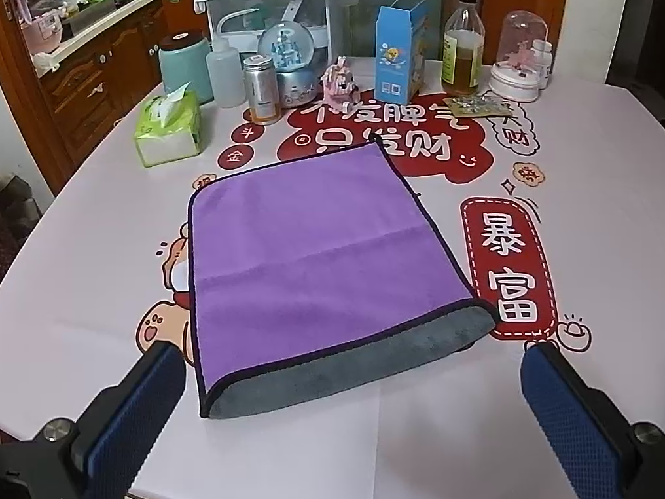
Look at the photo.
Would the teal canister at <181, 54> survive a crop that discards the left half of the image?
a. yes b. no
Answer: b
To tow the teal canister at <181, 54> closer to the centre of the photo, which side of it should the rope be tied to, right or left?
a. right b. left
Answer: a
